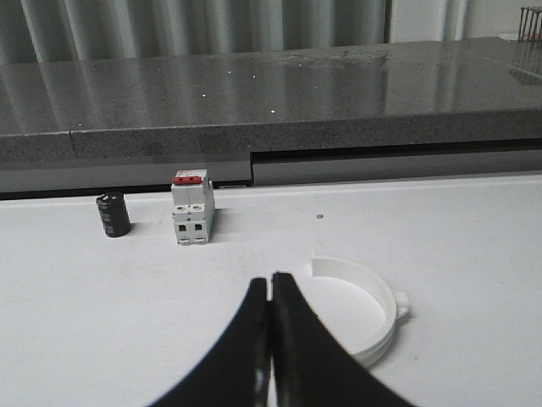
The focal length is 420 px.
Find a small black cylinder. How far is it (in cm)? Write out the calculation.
Position in the image: (112, 207)
Endpoints: (108, 192), (119, 236)
Span in the image = sqrt((119 - 108)^2 + (236 - 192)^2) = 45 px
Actual span: about 5.3 cm
Depth = focal length * actual span / span in the image = 420 * 5.3 / 45 = 49.5 cm
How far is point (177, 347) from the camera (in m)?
0.34
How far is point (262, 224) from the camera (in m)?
0.50
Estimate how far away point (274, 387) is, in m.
0.09
